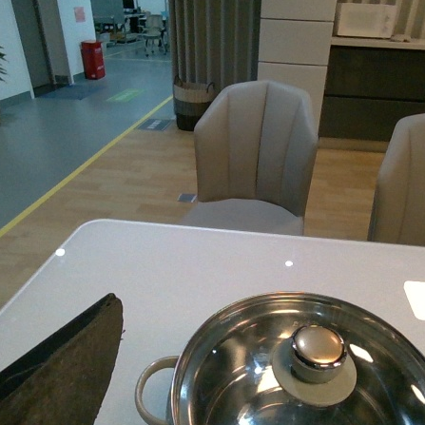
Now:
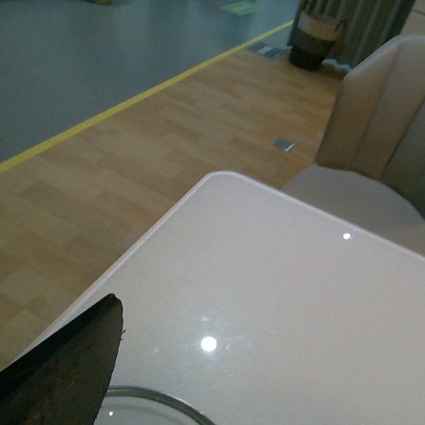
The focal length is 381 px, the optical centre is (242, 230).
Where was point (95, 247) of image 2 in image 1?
hidden
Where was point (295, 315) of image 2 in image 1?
[146, 293]
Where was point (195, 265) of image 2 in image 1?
[69, 285]
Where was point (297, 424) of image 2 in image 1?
[145, 351]
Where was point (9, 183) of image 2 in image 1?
out of view
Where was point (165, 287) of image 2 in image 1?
[47, 303]
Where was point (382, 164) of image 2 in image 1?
[252, 185]
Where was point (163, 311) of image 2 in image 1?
[45, 317]
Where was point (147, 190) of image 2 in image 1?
hidden
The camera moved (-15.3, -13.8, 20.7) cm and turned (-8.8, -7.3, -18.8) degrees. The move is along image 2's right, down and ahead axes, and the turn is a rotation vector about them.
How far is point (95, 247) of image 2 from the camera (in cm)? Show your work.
In image 1: hidden, so can't triangulate
Estimated depth: about 142.3 cm
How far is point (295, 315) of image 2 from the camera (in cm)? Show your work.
In image 1: (146, 293)
Lens distortion: small
Without the rotation = (146, 293) rotated by (8.8, 7.3, 18.8) degrees = (191, 209)
Parallax in y = 209 - 315 = -106 px
Pixels from centre = 209 - 230 = -21 px
Depth = (focal length * move down - pixels from centre * move ahead) / parallax = (381 * (-13.8) - (-21) * 20.7) / (-106) = (-5257.8 - (-434.7)) / (-106) = -4823.1 / (-106) = 45.5 cm
